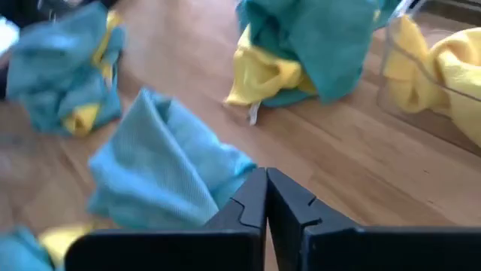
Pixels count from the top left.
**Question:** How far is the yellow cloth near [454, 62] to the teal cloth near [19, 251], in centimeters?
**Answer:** Roughly 51.2 centimetres.

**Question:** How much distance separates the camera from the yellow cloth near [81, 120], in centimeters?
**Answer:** 39.6 centimetres from the camera.

